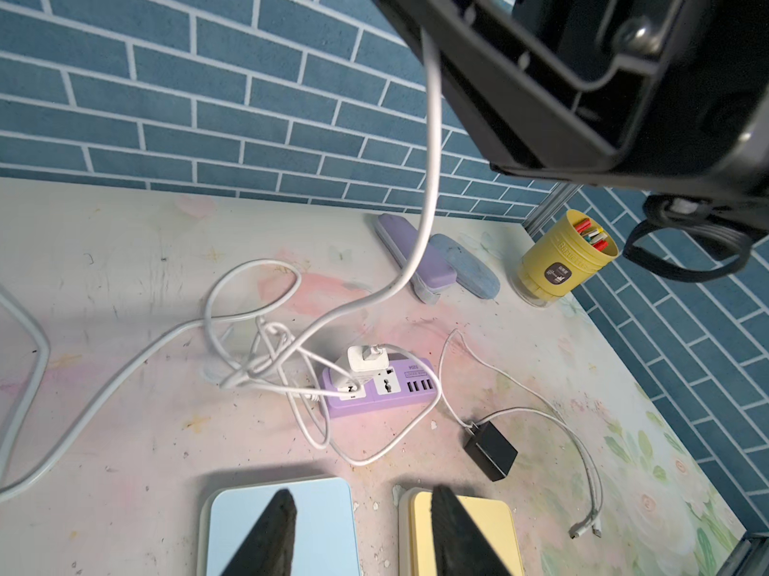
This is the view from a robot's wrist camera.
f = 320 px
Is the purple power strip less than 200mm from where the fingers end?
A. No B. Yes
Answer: A
